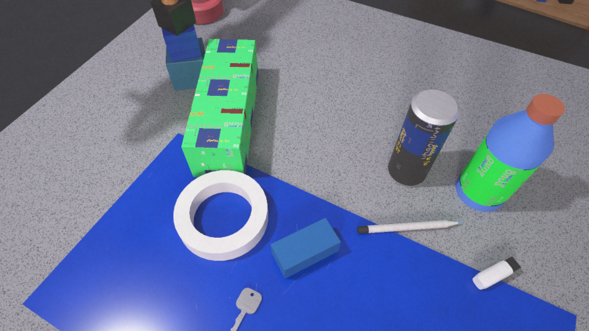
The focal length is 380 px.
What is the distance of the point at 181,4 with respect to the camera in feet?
1.678

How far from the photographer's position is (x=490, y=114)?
1.931ft

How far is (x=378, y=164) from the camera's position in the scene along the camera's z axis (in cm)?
53.4

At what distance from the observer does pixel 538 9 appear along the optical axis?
1791mm

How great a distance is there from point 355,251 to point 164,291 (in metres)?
0.227

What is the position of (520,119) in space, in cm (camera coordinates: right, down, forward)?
(23.4, -4.8, 39.3)

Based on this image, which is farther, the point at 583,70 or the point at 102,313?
the point at 583,70

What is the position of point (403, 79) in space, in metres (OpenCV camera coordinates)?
(0.181, -0.144, 0.632)

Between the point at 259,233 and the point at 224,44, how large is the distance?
29.5 centimetres

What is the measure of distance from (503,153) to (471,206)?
109mm

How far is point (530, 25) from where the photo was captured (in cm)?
174.5

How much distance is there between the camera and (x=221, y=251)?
43.4 cm

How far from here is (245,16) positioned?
0.728m

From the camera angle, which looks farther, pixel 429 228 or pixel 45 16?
pixel 45 16

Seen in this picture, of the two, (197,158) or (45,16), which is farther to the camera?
(45,16)

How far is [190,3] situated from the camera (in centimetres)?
52.4

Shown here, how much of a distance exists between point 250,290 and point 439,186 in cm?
28.4
